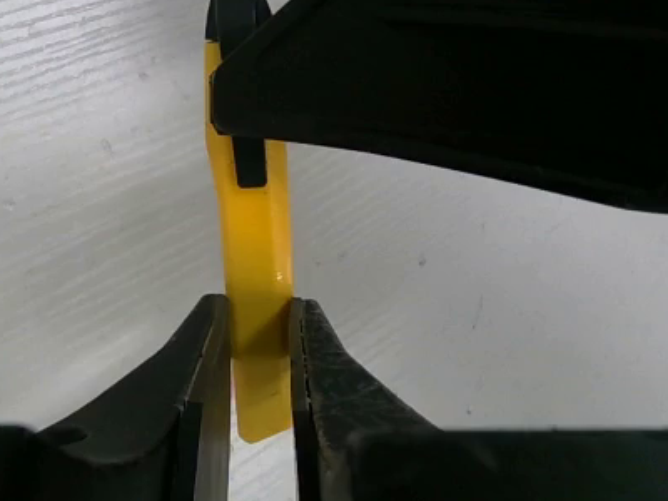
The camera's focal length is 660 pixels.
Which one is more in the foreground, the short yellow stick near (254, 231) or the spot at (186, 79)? the short yellow stick near (254, 231)
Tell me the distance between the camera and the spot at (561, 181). 4.0 in
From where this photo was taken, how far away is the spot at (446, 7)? 4.2 in
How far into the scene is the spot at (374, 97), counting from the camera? 4.5 in
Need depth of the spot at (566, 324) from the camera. 11.3 in
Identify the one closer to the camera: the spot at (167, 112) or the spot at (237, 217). the spot at (237, 217)
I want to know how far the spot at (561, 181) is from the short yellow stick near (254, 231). 2.5 in
